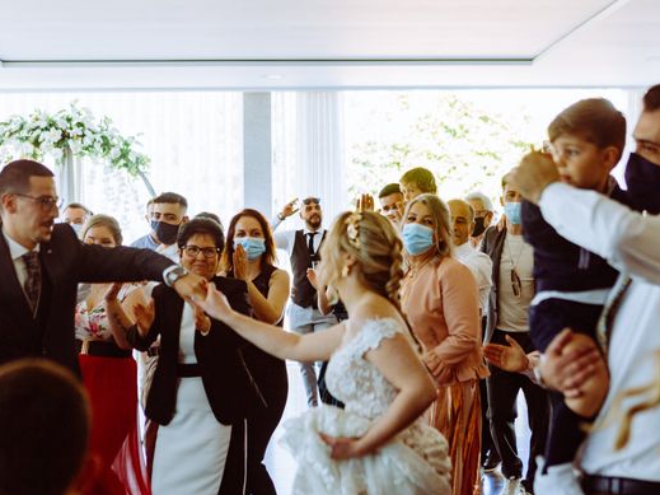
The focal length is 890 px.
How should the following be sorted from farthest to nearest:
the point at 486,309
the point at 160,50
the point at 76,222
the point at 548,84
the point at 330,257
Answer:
the point at 548,84 → the point at 160,50 → the point at 76,222 → the point at 486,309 → the point at 330,257

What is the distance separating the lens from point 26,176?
3.36 m

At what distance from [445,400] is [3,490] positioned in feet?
9.16

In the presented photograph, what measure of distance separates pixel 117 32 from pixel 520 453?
4.90 meters

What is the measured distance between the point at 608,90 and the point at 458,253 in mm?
7512

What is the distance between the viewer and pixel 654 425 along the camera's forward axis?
1.73m

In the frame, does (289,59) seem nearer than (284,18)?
No

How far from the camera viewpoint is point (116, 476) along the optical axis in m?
4.03

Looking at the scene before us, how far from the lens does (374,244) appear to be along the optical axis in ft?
9.30

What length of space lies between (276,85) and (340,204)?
1626 millimetres

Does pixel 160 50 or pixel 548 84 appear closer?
pixel 160 50

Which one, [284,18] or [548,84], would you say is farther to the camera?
[548,84]

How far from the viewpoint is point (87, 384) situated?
13.8 feet

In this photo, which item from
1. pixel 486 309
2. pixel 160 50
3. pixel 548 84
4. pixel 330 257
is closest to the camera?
pixel 330 257

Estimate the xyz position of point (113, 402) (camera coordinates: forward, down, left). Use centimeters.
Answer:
(420, 73, 101)

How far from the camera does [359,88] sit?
10785 mm

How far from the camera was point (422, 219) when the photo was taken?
13.0ft

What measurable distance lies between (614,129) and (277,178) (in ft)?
29.7

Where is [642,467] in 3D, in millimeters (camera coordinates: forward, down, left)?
(1741, 432, -614)

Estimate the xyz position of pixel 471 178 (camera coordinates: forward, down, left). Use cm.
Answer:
(1544, -119, -245)

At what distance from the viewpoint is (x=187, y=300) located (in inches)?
133

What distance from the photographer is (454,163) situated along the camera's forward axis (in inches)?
607

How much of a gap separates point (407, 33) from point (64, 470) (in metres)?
7.06
